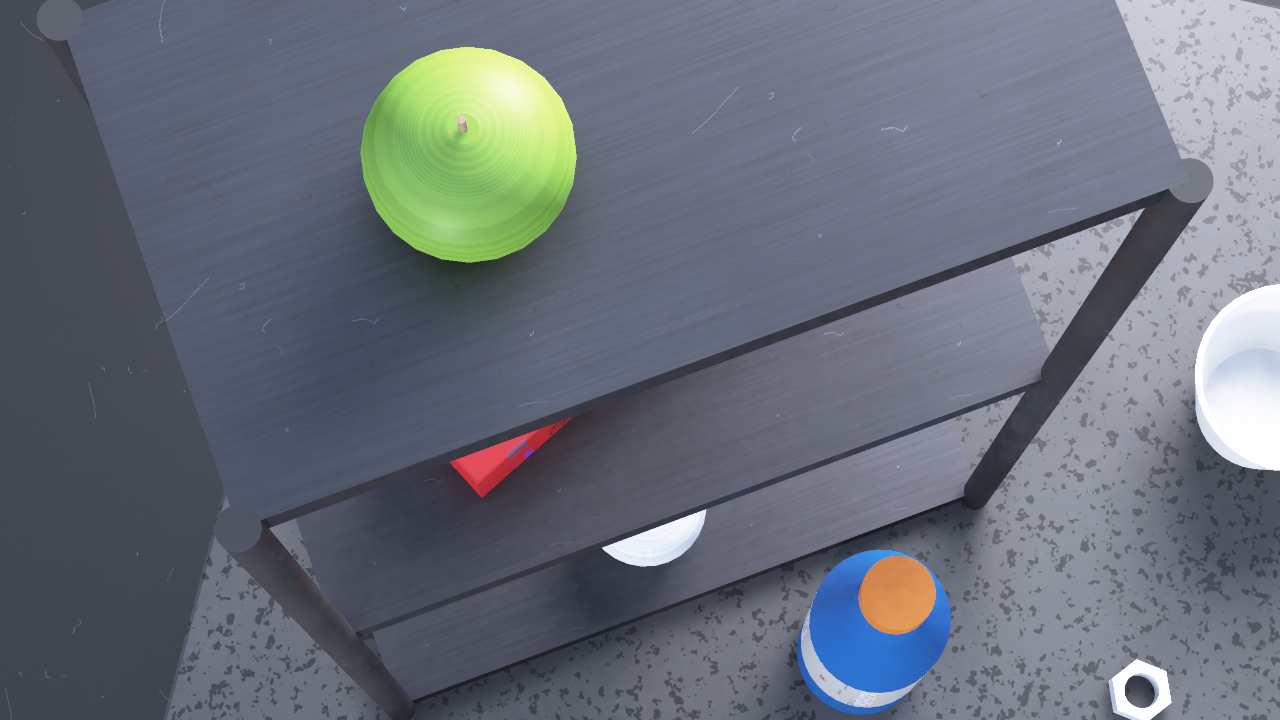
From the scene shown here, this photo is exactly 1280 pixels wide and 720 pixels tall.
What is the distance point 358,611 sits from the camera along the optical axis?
1184 mm

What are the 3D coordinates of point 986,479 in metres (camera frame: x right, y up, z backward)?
(0.156, -0.054, -1.422)

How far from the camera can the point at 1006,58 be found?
3.012 feet

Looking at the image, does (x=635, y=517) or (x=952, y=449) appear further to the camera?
(x=952, y=449)

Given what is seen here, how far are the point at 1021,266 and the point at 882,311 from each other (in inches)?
13.30

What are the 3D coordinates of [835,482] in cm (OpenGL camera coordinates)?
(9.3, -5.8, -149.3)

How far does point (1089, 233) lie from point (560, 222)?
2.198ft

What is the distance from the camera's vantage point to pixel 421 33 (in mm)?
920

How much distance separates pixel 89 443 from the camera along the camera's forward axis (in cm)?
229.5

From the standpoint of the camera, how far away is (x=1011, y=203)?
35.81 inches

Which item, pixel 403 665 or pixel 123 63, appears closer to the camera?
pixel 123 63

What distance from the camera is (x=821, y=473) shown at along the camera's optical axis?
1.494 metres

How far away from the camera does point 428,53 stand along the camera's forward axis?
36.16 inches

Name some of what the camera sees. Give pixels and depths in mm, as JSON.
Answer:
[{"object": "nut", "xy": [1157, 683], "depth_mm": 1478}]

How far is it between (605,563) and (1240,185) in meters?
0.363

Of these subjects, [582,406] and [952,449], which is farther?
[952,449]

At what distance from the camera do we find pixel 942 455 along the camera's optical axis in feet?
4.906

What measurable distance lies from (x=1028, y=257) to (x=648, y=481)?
0.397 metres
